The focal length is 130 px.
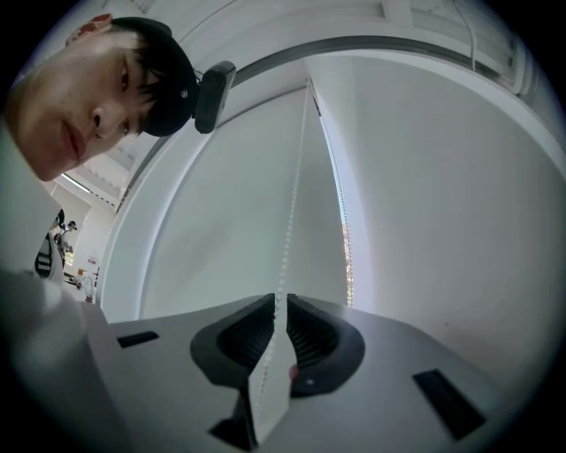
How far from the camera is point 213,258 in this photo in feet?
0.945

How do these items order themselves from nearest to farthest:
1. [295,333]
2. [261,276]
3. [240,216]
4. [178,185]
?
[295,333]
[261,276]
[240,216]
[178,185]

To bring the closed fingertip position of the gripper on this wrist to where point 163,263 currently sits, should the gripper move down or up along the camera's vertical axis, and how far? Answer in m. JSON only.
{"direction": "down", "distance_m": 0.079}

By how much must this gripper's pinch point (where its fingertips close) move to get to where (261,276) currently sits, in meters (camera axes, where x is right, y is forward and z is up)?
(-0.031, 0.119, -0.034)

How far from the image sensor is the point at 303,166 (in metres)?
0.304

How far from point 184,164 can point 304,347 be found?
1.044 meters

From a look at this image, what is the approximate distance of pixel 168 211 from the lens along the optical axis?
1.841 ft

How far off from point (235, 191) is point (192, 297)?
30.3 centimetres

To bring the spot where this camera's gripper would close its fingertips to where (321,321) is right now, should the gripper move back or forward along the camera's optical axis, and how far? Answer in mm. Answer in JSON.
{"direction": "back", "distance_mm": 39}

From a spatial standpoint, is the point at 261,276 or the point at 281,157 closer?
the point at 261,276

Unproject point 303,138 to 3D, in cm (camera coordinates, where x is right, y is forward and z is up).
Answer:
(6.3, 35.9, 26.9)

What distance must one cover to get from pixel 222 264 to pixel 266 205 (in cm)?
16.1

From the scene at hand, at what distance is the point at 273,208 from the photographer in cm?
28.1

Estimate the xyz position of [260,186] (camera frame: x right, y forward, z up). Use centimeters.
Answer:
(-5.8, 33.1, 10.5)

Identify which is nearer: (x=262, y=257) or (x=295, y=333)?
(x=295, y=333)

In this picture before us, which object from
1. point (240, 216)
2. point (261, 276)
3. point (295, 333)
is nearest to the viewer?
point (295, 333)

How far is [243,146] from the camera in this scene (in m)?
0.497

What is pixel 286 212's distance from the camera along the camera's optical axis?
263 mm

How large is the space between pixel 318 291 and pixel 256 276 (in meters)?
0.114

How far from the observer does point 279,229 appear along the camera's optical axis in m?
0.253

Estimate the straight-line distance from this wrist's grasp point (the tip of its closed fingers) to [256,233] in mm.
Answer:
175

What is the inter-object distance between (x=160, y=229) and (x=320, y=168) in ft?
2.411

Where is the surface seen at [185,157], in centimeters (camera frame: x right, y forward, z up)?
(-64.8, 71.4, 46.0)

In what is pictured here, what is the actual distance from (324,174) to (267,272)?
229 mm

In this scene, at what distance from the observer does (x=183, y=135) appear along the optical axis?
2.252ft

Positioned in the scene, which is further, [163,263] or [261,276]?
[163,263]

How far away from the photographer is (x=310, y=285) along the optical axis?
177 mm
